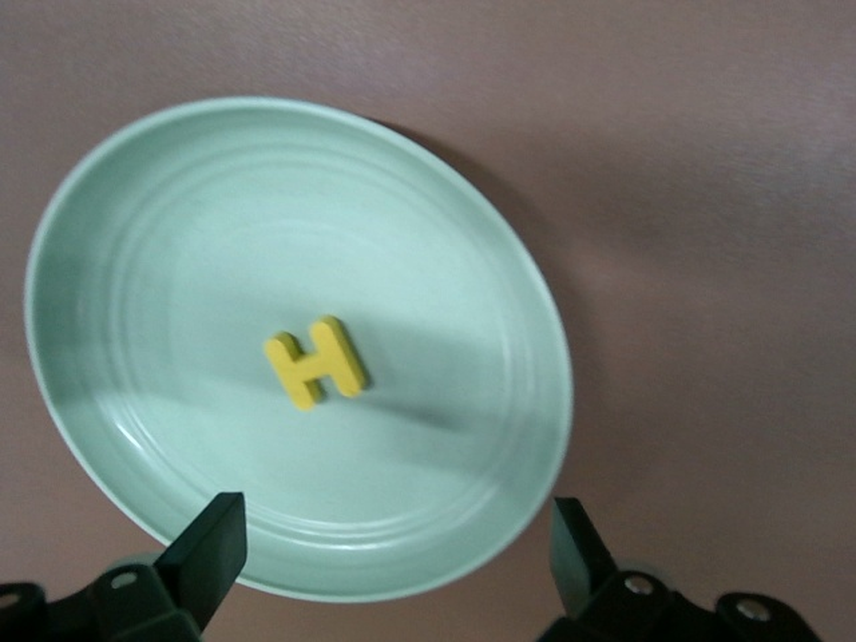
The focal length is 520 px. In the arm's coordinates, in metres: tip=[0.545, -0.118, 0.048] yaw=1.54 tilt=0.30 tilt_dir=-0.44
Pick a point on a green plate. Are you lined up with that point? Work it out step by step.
Green plate: pixel (228, 221)
Spot straight below the gripper: (421, 437)
Offset right in the picture ≈ -0.069 m
Offset up in the picture ≈ 0.087 m
Picture right, in the arm's axes = (cos(yaw), sin(yaw)) = (cos(1.54), sin(1.54)) = (0.031, 1.000)
Picture up, in the arm's axes = (-sin(yaw), cos(yaw)) = (-1.000, 0.031)
Move = offset right × picture right + offset up × picture up = -0.069 × (0.031, 1.000) + 0.087 × (-1.000, 0.031) = (-0.089, -0.066) m
Goal = tip + move = (0.545, -0.118) + (-0.089, -0.066) = (0.456, -0.184) m
Length of the move = √((-0.089)² + (-0.066)²) = 0.111 m
Lined up (within 0.02 m)? 0.111 ≥ 0.02, so no
